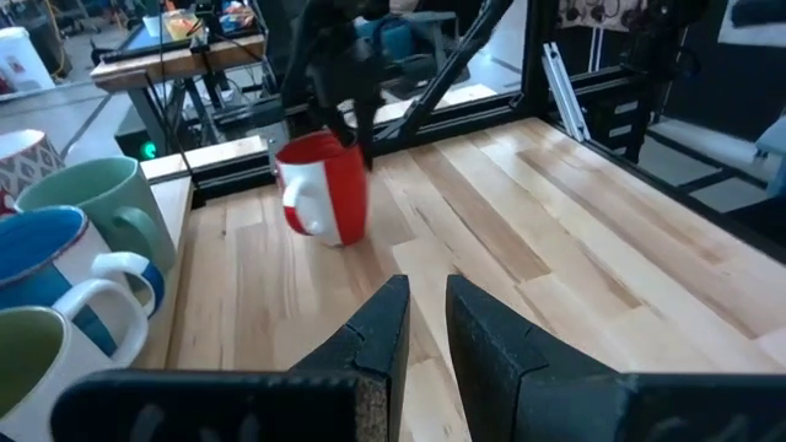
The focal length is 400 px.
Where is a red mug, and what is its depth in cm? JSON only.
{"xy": [323, 182], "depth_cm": 38.4}
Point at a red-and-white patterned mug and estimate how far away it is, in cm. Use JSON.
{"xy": [31, 160], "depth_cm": 37.3}
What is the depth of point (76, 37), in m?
4.656
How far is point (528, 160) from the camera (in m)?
0.541
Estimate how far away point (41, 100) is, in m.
3.971
